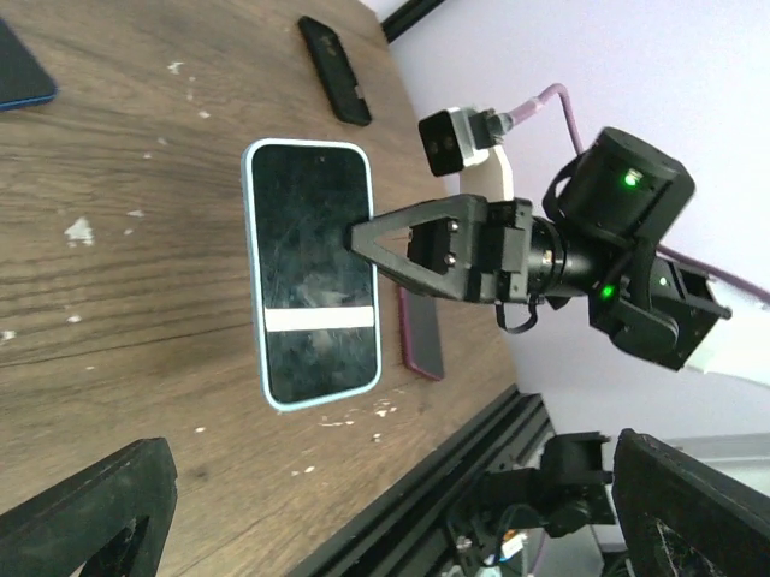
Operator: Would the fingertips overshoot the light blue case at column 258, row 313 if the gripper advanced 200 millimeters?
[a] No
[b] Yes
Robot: [b] Yes
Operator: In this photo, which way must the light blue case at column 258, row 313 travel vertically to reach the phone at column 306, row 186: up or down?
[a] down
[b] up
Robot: [b] up
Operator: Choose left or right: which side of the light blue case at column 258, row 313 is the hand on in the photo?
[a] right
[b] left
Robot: [a] right
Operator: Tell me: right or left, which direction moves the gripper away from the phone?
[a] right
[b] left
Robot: [a] right
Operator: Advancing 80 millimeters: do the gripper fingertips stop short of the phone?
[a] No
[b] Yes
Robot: [b] Yes
